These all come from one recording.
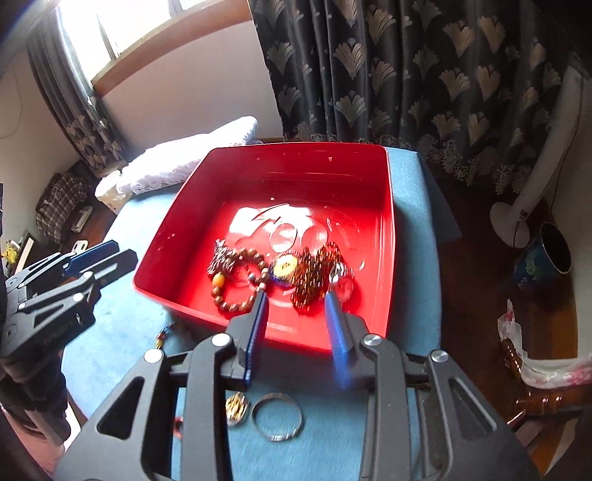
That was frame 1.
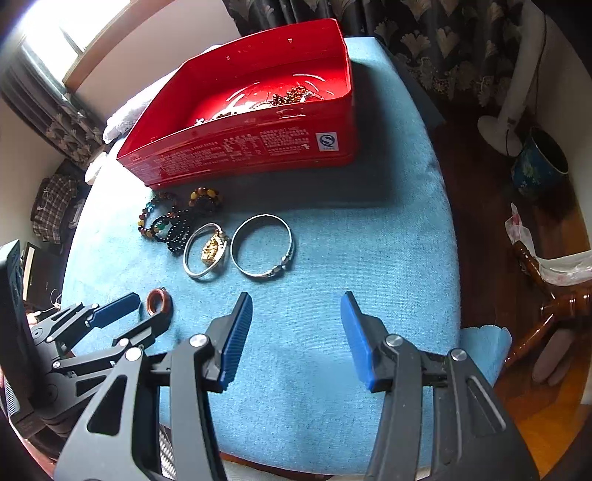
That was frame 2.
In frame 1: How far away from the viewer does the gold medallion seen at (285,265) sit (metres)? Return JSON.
{"value_m": 0.24}
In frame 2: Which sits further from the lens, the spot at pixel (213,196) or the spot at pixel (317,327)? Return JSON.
{"value": "spot at pixel (213,196)"}
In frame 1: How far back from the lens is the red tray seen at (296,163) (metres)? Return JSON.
{"value_m": 0.30}
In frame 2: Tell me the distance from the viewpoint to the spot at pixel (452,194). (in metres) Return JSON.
{"value_m": 0.65}
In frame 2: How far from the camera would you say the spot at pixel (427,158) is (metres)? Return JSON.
{"value_m": 0.16}
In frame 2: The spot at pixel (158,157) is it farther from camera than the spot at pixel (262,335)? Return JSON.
{"value": true}
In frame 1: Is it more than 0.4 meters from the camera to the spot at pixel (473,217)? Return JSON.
{"value": true}
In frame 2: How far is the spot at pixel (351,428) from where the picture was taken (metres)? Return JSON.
{"value_m": 0.11}
